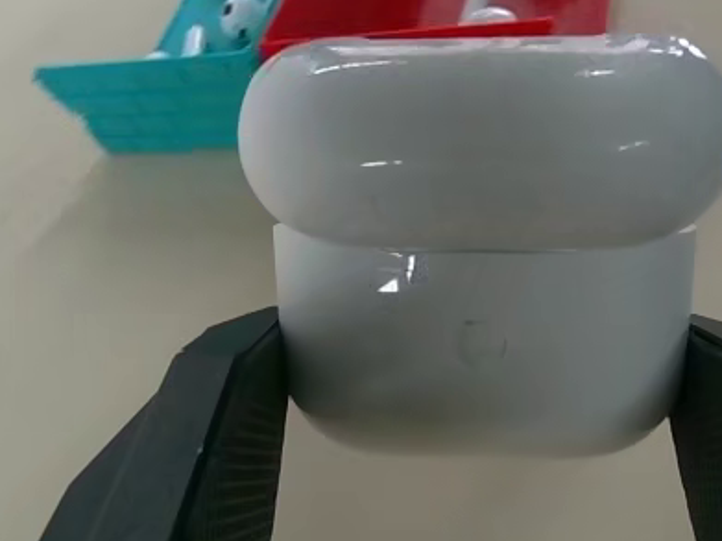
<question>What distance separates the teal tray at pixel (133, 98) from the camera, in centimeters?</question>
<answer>Somewhere near 24.2 cm.</answer>
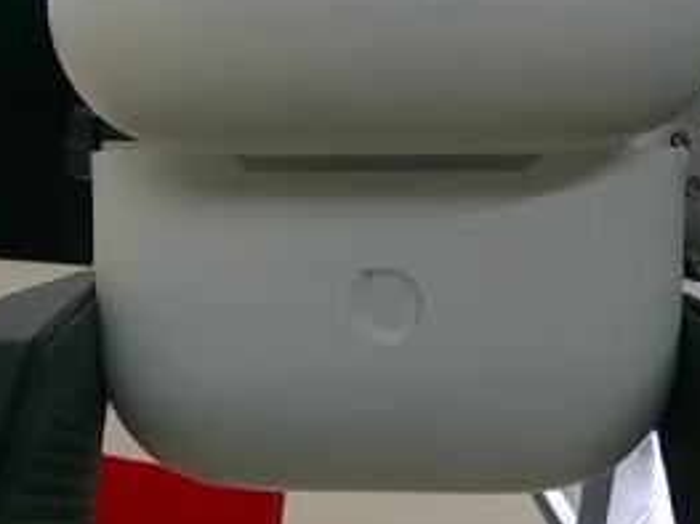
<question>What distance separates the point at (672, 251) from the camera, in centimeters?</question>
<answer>Somewhere near 8.9 cm.</answer>
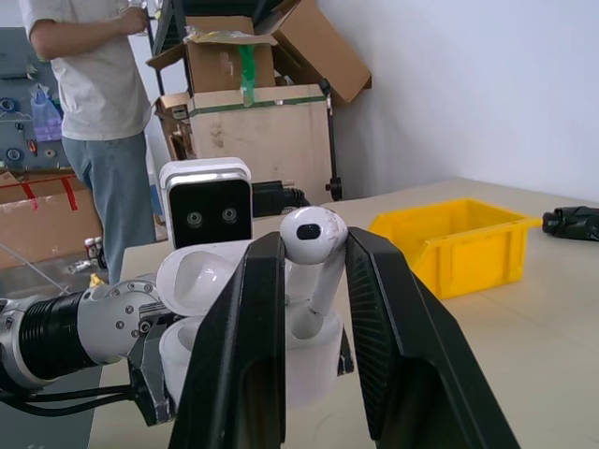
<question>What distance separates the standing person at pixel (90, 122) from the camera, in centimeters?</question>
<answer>Somewhere near 107.8 cm.</answer>
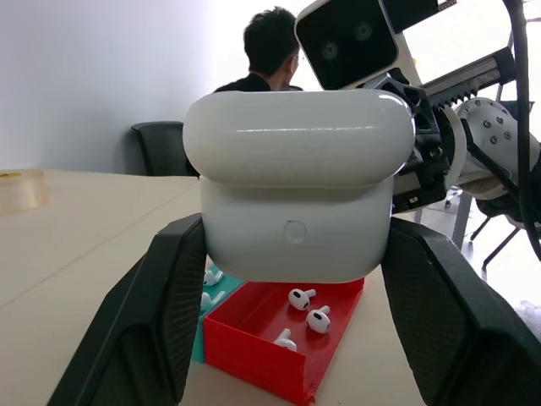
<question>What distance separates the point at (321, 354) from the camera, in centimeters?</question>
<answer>Somewhere near 23.3 cm.</answer>
